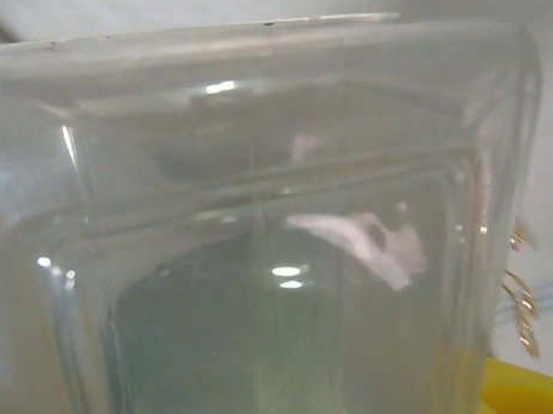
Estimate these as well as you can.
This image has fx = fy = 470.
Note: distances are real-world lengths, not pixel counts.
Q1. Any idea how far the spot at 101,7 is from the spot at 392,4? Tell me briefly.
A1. 0.303 metres or so.

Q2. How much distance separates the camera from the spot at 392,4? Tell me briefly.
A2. About 0.473 metres.

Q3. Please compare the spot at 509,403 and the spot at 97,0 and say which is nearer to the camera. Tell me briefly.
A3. The spot at 509,403 is in front.

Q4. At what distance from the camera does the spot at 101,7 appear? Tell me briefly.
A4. The camera is 0.485 metres from the spot at 101,7.

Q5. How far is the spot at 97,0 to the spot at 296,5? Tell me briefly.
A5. Close to 0.209 metres.

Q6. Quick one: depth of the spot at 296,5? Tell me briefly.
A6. It's roughly 0.477 metres from the lens.

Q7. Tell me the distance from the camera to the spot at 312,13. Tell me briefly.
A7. That's 0.483 metres.

